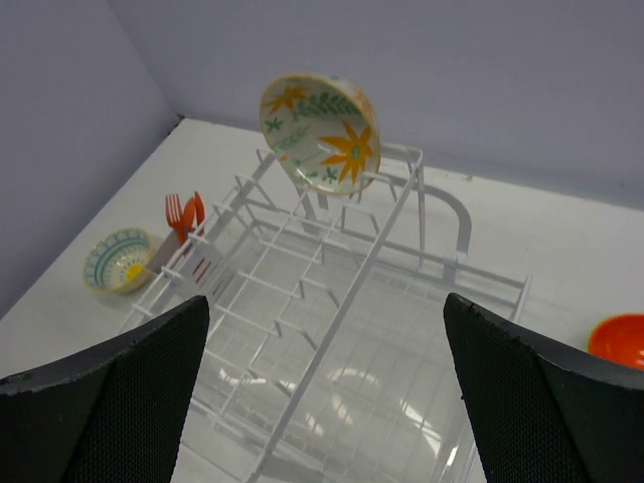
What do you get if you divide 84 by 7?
12
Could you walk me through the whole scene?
A white wire dish rack stands on a pale surface, with a flower-decorated bowl propped at its far end. Orange utensils and another patterned bowl are off to the left, and a plain orange item is partly visible at the right edge. Two dark gripper fingers reach in from the bottom of the view.
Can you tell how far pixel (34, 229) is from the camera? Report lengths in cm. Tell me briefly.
The depth at pixel (34, 229) is 74.4cm.
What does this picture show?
It shows a robot gripper's view of a white dish rack holding a floral bowl, with a few other kitchen items around it.
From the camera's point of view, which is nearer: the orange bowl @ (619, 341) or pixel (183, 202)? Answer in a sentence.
When the orange bowl @ (619, 341) and pixel (183, 202) are compared by distance to the camera, the closer is the orange bowl @ (619, 341).
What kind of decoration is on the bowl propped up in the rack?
Orange flowers and green leaves
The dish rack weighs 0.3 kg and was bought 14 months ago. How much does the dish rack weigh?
0.3 kg
